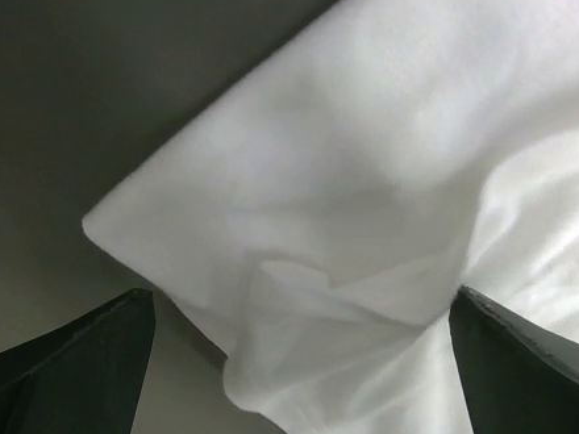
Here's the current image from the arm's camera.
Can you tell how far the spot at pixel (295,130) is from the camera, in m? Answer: 0.129
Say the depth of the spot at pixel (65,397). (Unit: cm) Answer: 9.5
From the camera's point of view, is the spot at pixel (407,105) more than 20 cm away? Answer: no
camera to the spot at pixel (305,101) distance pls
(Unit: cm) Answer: 12.5
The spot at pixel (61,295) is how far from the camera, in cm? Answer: 16.2
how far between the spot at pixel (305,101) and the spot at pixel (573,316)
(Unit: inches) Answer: 4.3
